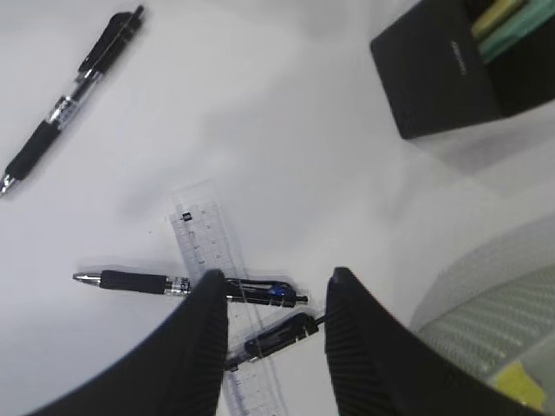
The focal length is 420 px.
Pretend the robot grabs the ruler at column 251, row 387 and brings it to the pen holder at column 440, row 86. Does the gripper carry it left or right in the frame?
Right.
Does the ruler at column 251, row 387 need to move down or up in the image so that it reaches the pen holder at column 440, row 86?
Up.
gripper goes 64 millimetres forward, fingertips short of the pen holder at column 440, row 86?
Yep.
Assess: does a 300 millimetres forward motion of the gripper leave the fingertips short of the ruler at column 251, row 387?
Nope.
